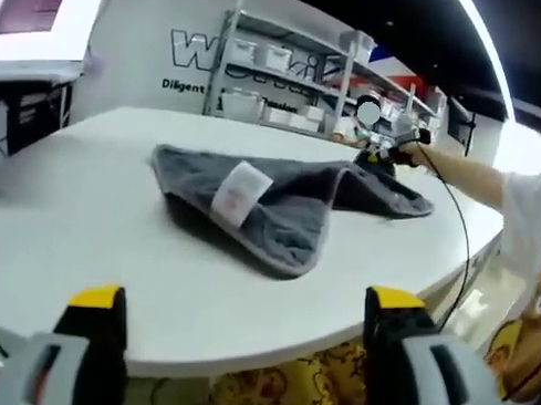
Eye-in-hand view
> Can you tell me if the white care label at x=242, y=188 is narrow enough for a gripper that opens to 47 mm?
Yes
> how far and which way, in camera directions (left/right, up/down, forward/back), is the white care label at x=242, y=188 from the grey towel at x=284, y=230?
Left 34 mm; up 36 mm; back 20 mm
